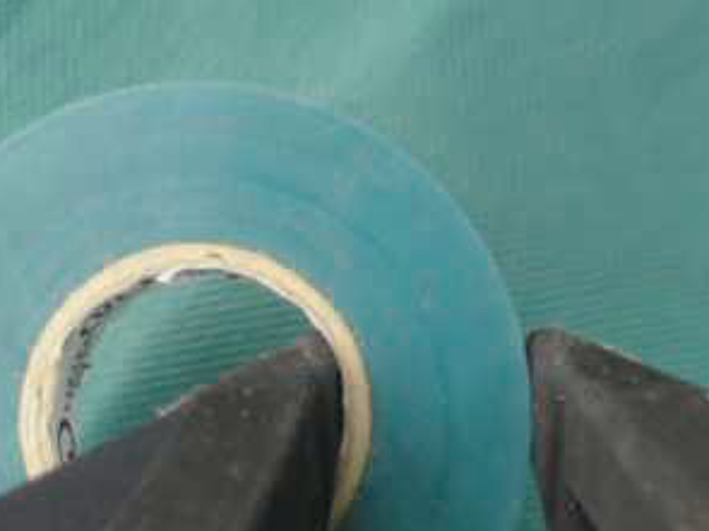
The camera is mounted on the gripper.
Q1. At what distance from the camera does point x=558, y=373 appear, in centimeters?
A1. 13.7 cm

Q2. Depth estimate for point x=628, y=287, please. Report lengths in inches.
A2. 8.6 in

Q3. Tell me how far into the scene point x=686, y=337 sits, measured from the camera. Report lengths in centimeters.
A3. 21.9 cm

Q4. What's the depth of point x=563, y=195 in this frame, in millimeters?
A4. 222 mm

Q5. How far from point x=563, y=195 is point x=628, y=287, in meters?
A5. 0.016 m

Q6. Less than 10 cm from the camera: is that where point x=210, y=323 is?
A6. no

